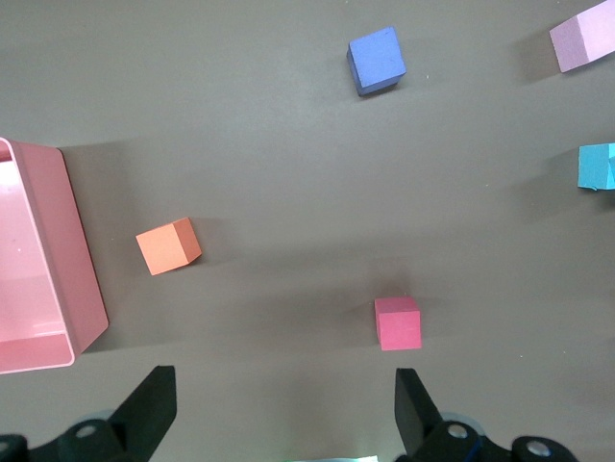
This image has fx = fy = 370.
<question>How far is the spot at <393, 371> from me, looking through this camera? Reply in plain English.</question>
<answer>The depth of the spot at <393, 371> is 615 millimeters.</answer>
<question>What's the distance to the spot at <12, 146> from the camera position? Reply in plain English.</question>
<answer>Looking through the camera, the spot at <12, 146> is about 465 millimeters away.</answer>
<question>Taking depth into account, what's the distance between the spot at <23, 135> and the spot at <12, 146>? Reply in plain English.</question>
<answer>The Euclidean distance from the spot at <23, 135> to the spot at <12, 146> measures 131 millimeters.</answer>
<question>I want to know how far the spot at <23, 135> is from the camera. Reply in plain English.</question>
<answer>The spot at <23, 135> sits 569 millimeters from the camera.</answer>
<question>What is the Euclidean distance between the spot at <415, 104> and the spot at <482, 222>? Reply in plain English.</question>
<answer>The distance of the spot at <415, 104> from the spot at <482, 222> is about 203 millimeters.</answer>
